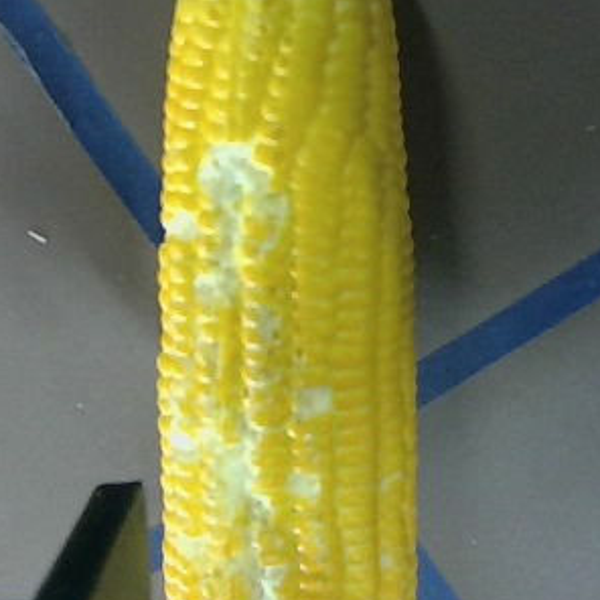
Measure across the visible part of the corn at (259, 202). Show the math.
True size: about 4.4 cm
Endpoints: (163, 202), (406, 202)
Size in pixels = 406 - 163 = 243 px
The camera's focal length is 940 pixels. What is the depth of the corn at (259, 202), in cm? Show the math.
Depth = focal length * true size / size in pixels = 940 * 4.4 / 243 = 17.0 cm
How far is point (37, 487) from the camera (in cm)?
22.0
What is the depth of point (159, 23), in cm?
19.8
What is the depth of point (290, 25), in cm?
16.0
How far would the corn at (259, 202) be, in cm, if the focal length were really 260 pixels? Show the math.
Depth = focal length * true size / size in pixels = 260 * 4.4 / 243 = 4.7 cm
